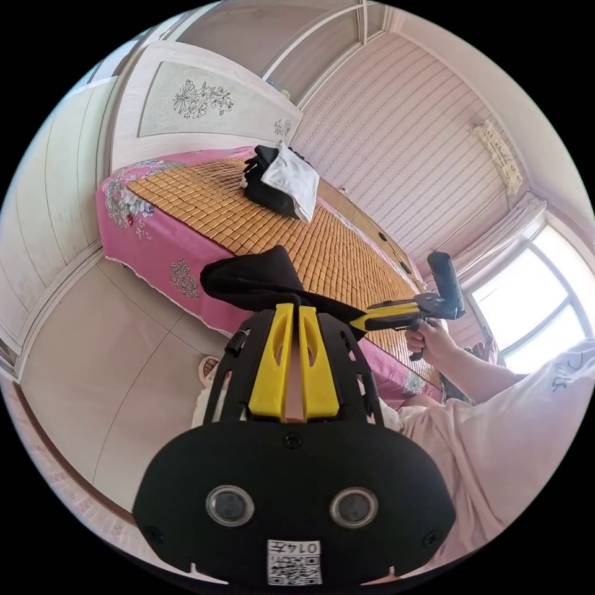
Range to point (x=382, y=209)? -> About 1.762 metres from the camera.
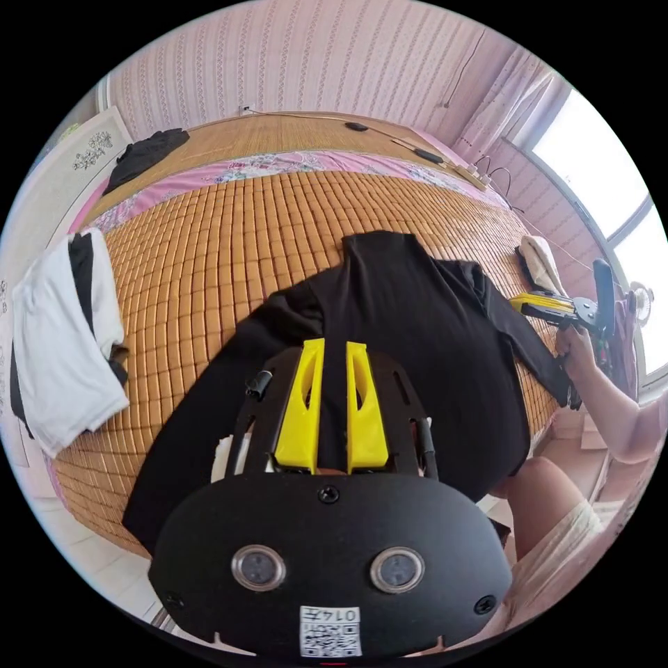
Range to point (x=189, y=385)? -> About 0.235 metres from the camera.
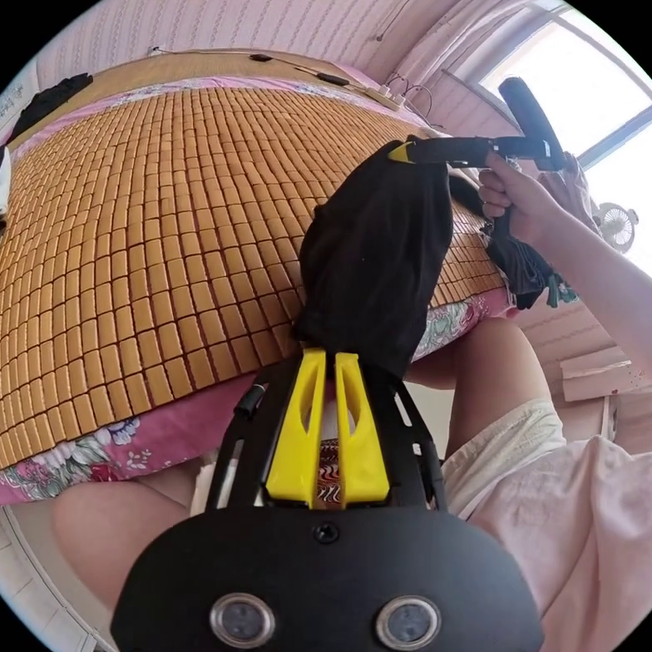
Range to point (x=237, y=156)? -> About 0.367 metres from the camera.
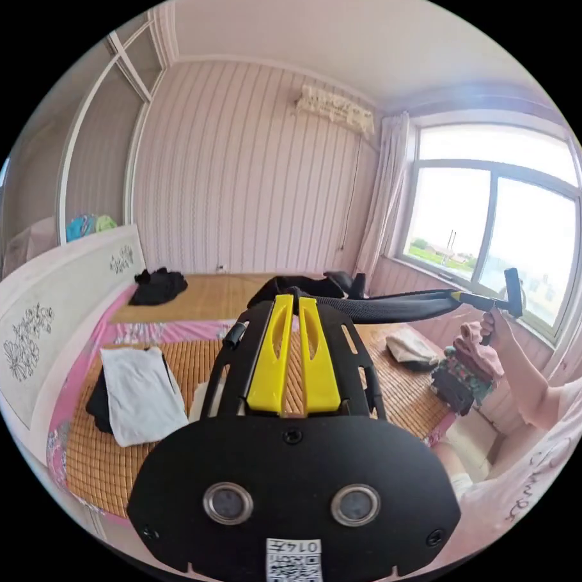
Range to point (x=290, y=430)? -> About 0.046 metres from the camera.
